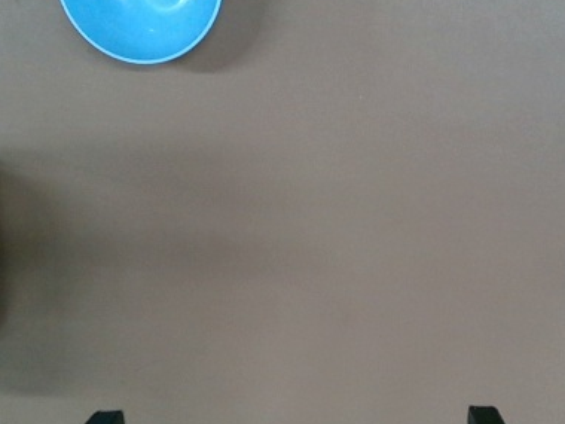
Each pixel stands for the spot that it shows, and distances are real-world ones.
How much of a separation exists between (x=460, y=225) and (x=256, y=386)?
0.271 meters

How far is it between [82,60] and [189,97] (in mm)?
102

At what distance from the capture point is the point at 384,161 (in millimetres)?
536

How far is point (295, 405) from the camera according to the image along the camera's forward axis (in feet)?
2.026

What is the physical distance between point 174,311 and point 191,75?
23.7 cm

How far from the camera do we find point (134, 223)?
579mm

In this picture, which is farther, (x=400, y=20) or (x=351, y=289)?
(x=351, y=289)

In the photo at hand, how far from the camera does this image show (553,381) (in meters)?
0.580

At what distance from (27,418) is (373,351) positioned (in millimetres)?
383

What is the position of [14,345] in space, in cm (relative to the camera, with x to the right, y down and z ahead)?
(-27.9, 14.0, 63.0)

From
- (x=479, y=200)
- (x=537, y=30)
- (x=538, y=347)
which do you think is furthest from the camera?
(x=538, y=347)

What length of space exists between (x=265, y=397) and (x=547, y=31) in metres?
0.457

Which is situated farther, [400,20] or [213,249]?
[213,249]

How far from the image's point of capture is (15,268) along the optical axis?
60.5 cm

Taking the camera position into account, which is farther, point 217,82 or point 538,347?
point 538,347

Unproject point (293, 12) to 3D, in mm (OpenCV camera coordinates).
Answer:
(10, -177, 509)

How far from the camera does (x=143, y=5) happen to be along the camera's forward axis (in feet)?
1.680

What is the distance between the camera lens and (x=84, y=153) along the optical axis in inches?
22.23

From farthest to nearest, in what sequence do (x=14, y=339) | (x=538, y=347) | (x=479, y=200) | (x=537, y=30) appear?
1. (x=14, y=339)
2. (x=538, y=347)
3. (x=479, y=200)
4. (x=537, y=30)

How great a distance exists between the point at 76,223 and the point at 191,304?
0.449ft

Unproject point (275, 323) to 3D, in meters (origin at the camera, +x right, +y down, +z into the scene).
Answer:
(-0.006, 0.113, 0.593)

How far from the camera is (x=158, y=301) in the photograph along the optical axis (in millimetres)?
599

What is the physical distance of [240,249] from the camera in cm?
57.5
